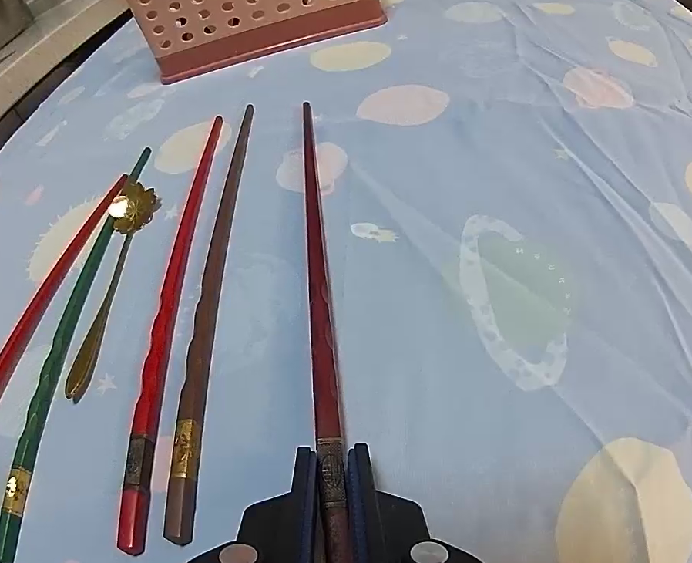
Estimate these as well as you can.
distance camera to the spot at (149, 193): 22.8 cm
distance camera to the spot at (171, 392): 15.6 cm
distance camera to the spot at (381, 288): 16.6 cm
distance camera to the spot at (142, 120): 30.4 cm
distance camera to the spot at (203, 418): 14.6 cm
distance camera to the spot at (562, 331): 14.1 cm
